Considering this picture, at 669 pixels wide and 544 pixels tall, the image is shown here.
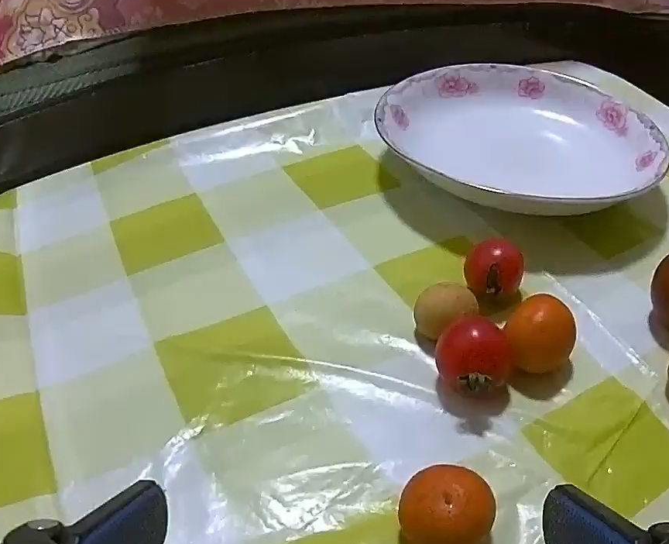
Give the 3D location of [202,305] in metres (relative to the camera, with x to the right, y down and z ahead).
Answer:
(-0.062, 0.015, 0.265)

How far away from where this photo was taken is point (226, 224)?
0.314 metres

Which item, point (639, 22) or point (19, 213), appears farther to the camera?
point (639, 22)

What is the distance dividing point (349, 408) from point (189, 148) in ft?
0.760

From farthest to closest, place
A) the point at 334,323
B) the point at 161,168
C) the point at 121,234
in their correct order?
1. the point at 161,168
2. the point at 121,234
3. the point at 334,323

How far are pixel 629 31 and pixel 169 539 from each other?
567 millimetres

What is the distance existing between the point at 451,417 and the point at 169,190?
0.224 m

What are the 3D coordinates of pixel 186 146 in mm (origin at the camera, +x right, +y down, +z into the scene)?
(-99, -86, 374)

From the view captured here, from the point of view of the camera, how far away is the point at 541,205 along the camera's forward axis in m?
0.273

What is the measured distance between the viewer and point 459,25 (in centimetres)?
42.8

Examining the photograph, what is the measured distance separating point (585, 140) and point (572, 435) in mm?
234

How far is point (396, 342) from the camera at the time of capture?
9.57 inches

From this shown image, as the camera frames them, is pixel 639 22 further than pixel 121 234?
Yes

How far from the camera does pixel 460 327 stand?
21.5 cm

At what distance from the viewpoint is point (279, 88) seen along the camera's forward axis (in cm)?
40.8

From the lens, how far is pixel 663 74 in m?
0.524

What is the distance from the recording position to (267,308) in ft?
0.859

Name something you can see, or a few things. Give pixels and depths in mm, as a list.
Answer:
- pale tan fruit (444, 308): 233 mm
